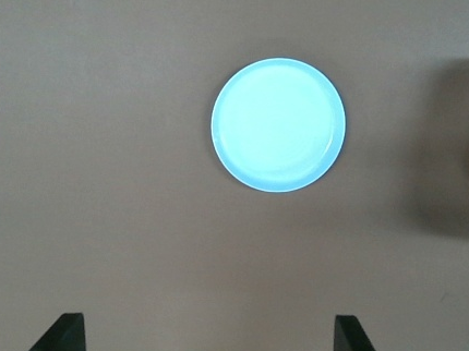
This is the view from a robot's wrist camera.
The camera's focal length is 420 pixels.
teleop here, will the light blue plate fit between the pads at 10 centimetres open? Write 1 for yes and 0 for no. 0
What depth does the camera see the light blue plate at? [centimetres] 59.6 centimetres.
